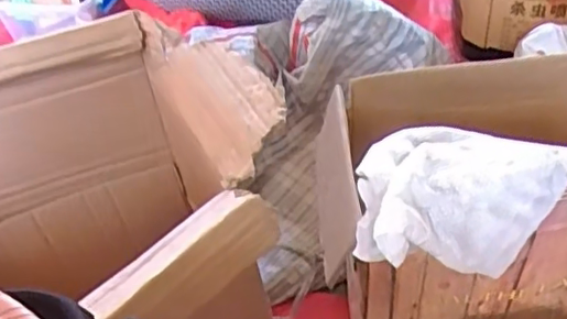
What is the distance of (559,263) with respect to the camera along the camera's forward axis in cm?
63.0

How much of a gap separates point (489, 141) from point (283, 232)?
559mm

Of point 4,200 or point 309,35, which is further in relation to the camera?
point 309,35

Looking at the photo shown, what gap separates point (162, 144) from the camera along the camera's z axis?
32.65 inches

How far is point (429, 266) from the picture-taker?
0.610 m

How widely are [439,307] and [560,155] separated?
25.3 cm

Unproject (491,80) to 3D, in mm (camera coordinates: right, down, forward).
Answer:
(244, -91, 758)

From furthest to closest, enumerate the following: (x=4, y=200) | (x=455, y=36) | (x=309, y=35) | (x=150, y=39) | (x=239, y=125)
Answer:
(x=455, y=36)
(x=309, y=35)
(x=4, y=200)
(x=150, y=39)
(x=239, y=125)

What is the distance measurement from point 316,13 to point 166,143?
366 millimetres

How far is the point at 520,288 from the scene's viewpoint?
653 mm

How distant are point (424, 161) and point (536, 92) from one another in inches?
13.65

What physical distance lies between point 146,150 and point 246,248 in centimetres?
31.5

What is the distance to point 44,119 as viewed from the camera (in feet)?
2.460

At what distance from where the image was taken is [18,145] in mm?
764

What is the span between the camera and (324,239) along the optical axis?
70.4 centimetres

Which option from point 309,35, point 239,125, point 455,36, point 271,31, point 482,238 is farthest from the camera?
point 455,36

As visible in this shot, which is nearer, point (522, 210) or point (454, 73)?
point (522, 210)

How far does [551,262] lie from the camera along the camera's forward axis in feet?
2.036

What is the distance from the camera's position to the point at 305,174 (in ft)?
3.554

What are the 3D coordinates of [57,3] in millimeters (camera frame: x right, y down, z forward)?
(-482, -330, 1466)

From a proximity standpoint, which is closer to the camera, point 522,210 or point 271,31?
point 522,210

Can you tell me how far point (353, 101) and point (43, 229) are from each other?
16.95 inches

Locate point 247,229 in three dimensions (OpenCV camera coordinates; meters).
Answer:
(-0.030, 0.060, 0.551)
